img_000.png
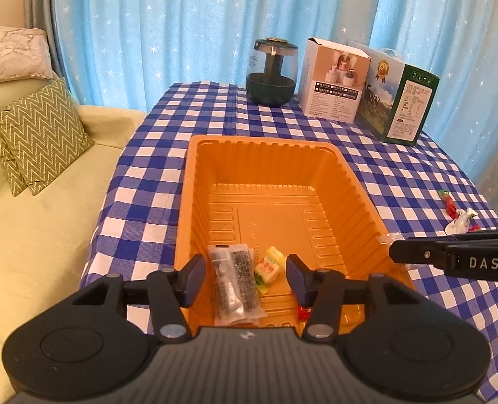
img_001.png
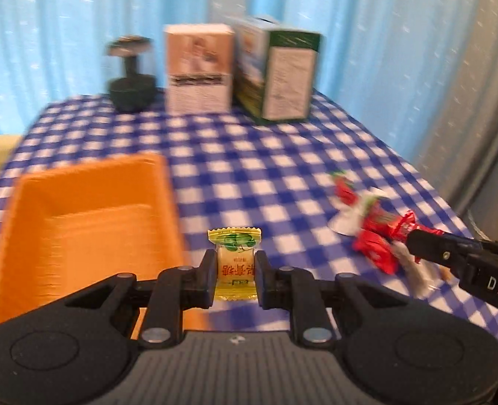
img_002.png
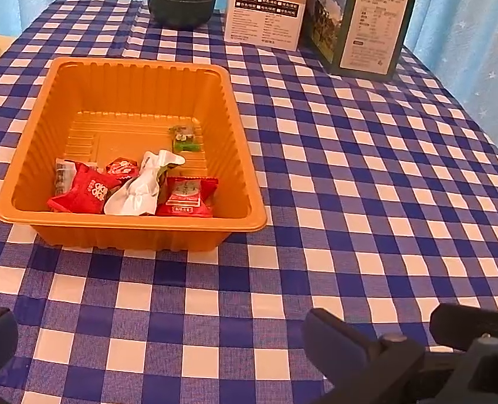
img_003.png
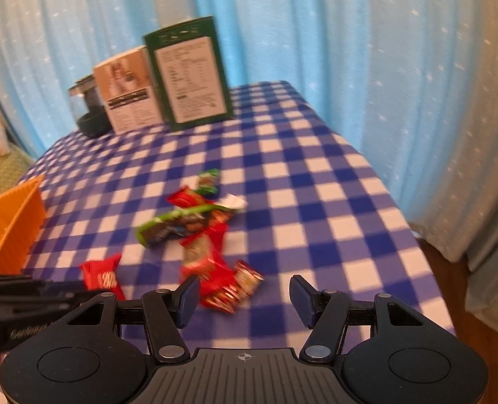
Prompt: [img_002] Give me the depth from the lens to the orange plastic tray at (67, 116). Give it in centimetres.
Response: 47.5 centimeters

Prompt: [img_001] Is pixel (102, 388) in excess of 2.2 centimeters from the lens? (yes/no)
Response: Yes

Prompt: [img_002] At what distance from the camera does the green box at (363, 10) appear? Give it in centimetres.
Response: 64.4 centimeters

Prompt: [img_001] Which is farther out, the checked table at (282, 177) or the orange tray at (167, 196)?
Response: The checked table

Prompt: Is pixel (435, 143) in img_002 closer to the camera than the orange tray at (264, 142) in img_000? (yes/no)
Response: No

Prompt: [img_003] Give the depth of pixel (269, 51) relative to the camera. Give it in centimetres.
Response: 60.3 centimeters

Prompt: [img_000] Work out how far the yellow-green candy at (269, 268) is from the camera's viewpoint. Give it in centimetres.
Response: 25.4 centimeters

